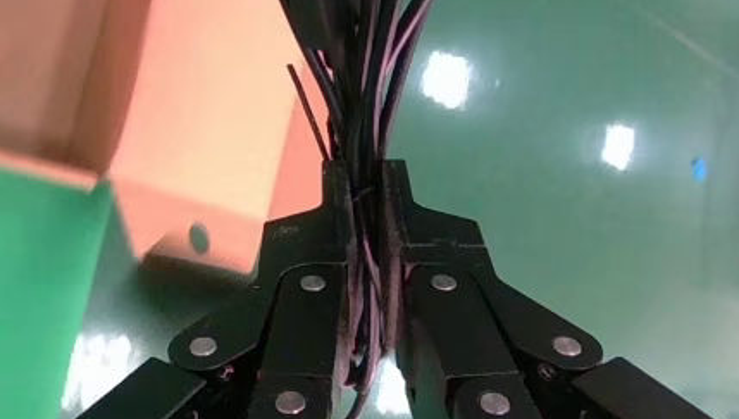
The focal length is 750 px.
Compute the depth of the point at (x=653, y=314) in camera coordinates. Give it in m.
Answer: 0.97 m
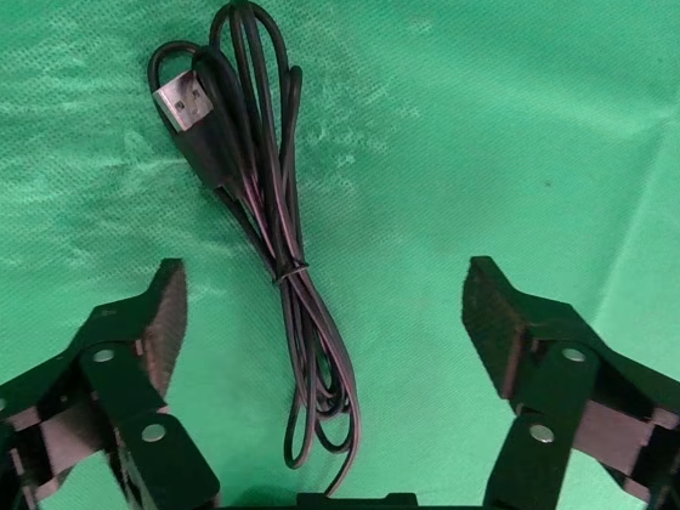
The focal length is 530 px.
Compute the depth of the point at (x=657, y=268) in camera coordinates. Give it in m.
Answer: 0.21 m
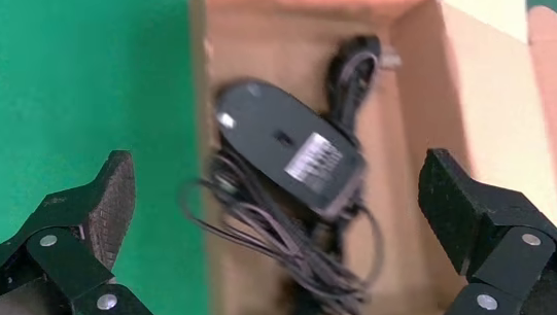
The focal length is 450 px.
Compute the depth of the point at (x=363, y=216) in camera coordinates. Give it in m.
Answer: 0.32 m
